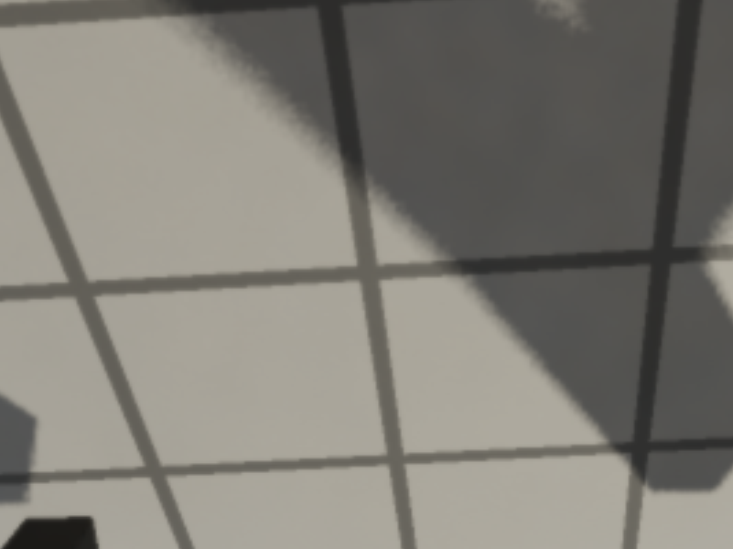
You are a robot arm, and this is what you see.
Operator: How far into the scene is the spot at x=83, y=393, counting from the camera? Report lengths in meters. Tell me briefly.
Robot: That's 0.113 m.
Operator: What's the distance from my viewpoint to the spot at x=424, y=470? Report lengths in meters. Tell me briefly.
Robot: Around 0.119 m.
Operator: What's the depth to the spot at x=396, y=443? Report lengths in meters. Tell me briefly.
Robot: Somewhere near 0.116 m.
Operator: Which is at less depth: the spot at x=311, y=517 or the spot at x=45, y=207? Tell me briefly.
Robot: The spot at x=45, y=207 is closer.
Operator: camera to the spot at x=149, y=360 distance pls
Report lengths in meters. Tell me briefly.
Robot: Around 0.109 m.
